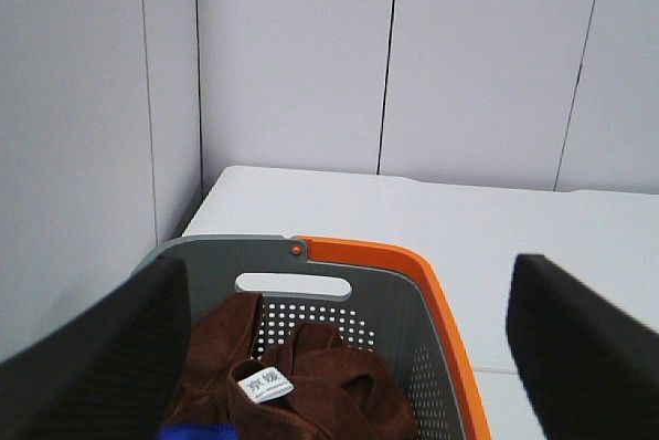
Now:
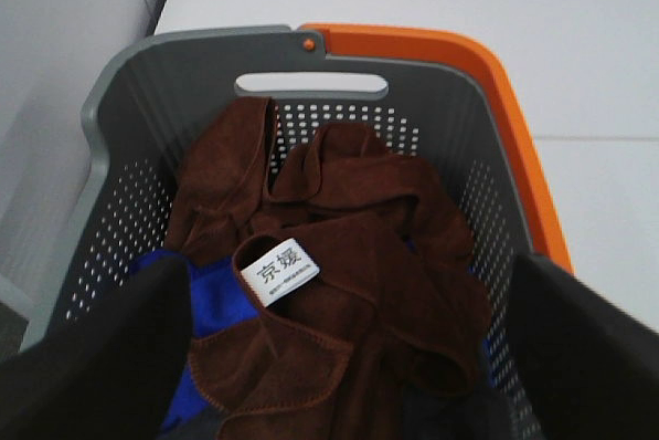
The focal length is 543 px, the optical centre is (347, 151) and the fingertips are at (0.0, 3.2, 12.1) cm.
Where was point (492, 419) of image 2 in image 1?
out of view
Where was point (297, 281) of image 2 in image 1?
[276, 391]
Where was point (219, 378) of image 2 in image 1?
out of view
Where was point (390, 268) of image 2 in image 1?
[347, 420]
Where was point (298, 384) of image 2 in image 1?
out of view
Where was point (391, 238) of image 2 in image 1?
[348, 401]
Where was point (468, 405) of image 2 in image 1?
out of view
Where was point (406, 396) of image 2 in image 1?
out of view
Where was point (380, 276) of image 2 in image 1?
[338, 422]
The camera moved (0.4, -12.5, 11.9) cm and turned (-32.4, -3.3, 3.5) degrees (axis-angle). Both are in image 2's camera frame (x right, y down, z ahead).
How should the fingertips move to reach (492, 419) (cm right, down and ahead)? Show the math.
In image 1: out of view, so can't triangulate
Depth by eye: about 31.4 cm
Right of the camera: about 8.3 cm
Down from the camera: about 15.3 cm
Offset = (right, down, depth) - fingertips = (8.3, 15.3, 31.4) - (0.0, 3.2, 12.1) = (8.3, 12.1, 19.3) cm
If I closed now, would that point be between the fingertips? no
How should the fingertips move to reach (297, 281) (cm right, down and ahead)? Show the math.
In image 1: (276, 391)
Lens distortion: small
With the camera's turn undone = (276, 391) rotated by (32.4, 3.3, -3.5) degrees = (317, 72)
Parallax in y = 72 - 281 = -209 px
Pixels from centre = 72 - 151 = -79 px
Depth = (focal length * move down - pixels from centre * move ahead) / parallax = (543 * (-12.5) - (-79) * 11.9) / (-209) = (-6787.5 - (-940.1)) / (-209) = -5847.4 / (-209) = 28.0 cm
Right of the camera = (x - centre x) * depth / focal length = (297 - 347) * 28.0 / 543 = -2.6 cm
Down from the camera = (y - centre y) * depth / focal length = (281 - 151) * 28.0 / 543 = 6.7 cm
Offset = (right, down, depth) - fingertips = (-2.6, 6.7, 28.0) - (0.0, 3.2, 12.1) = (-2.6, 3.5, 15.9) cm
If I closed now, would that point be between the fingertips? no
